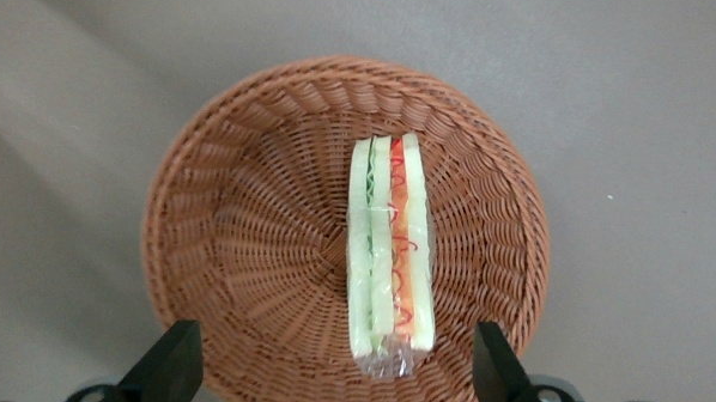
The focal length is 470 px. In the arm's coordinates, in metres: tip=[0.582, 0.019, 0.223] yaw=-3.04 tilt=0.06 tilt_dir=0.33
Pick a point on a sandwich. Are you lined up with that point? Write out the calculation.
Sandwich: pixel (393, 245)
Spot straight below the gripper: (365, 227)
Error right in the image ≈ 0.017 m
Error up in the image ≈ -0.009 m
Image right, in the arm's axes = (cos(yaw), sin(yaw)) = (cos(-3.04), sin(-3.04)) = (-0.995, -0.101)
Image up, in the arm's axes = (-sin(yaw), cos(yaw)) = (0.101, -0.995)
Move = error right * image right + error up * image up = 0.017 * (-0.995, -0.101) + (-0.009) * (0.101, -0.995) = (-0.018, 0.007) m
Target = tip + move = (0.582, 0.019) + (-0.018, 0.007) = (0.564, 0.026) m
Distance to move = sqrt((-0.018)^2 + 0.007^2) = 0.019 m
Lined up (within 0.02 m)? 0.019 < 0.02, so yes
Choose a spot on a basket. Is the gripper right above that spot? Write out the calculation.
Basket: pixel (229, 245)
Spot straight below the gripper: (365, 227)
Error right in the image ≈ -0.117 m
Error up in the image ≈ -0.039 m
Image right, in the arm's axes = (cos(yaw), sin(yaw)) = (cos(-3.04), sin(-3.04)) = (-0.995, -0.101)
Image up, in the arm's axes = (-sin(yaw), cos(yaw)) = (0.101, -0.995)
Move = error right * image right + error up * image up = -0.117 * (-0.995, -0.101) + (-0.039) * (0.101, -0.995) = (0.112, 0.051) m
Target = tip + move = (0.582, 0.019) + (0.112, 0.051) = (0.694, 0.070) m
Distance to move = sqrt(0.112^2 + 0.051^2) = 0.123 m
Lined up (within 0.02 m)? 0.123 >= 0.02, so no
